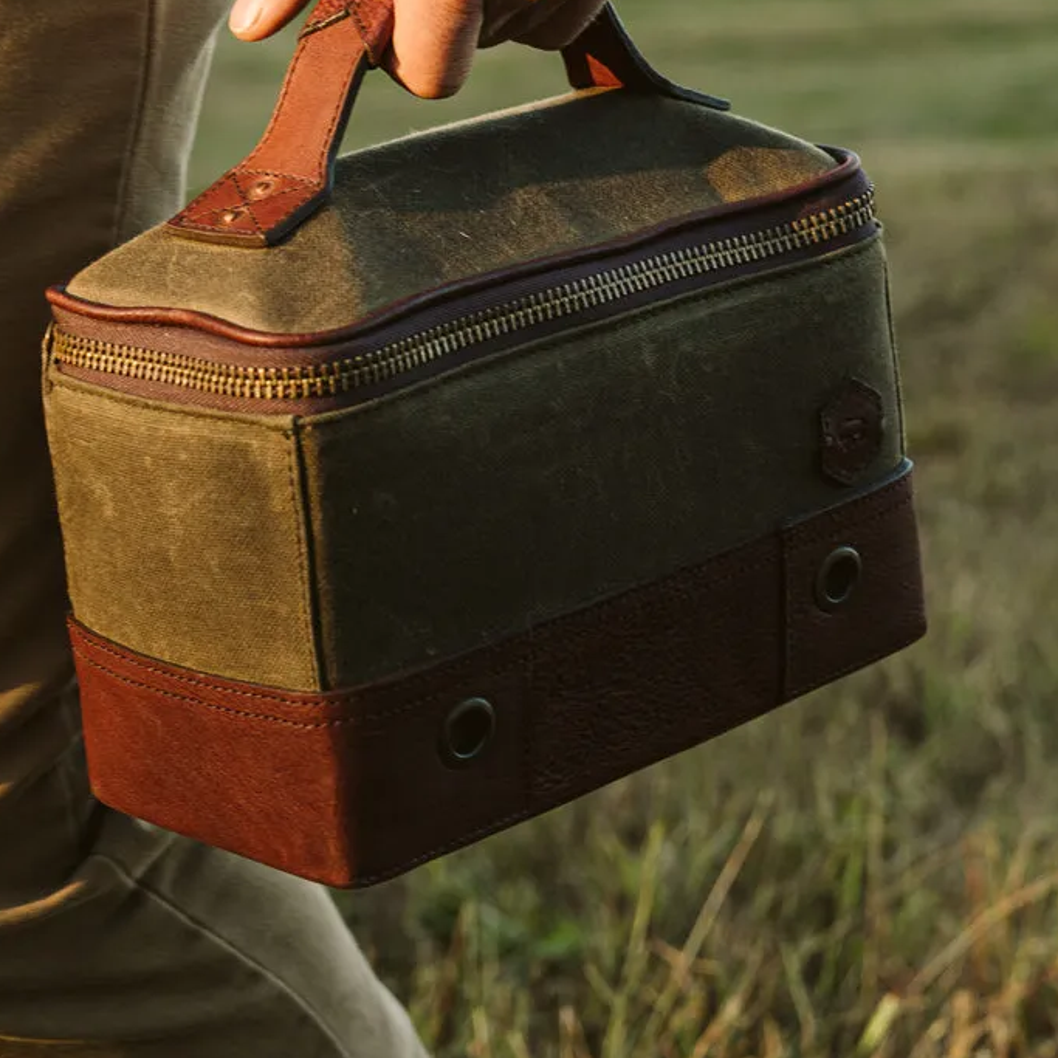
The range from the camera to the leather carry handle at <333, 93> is 119 cm.
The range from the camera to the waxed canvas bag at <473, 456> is 117 cm.
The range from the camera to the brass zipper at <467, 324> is 117 cm.
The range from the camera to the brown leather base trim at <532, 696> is 121 cm.
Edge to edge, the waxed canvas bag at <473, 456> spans 27 cm.
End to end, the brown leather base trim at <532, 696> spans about 30 cm.
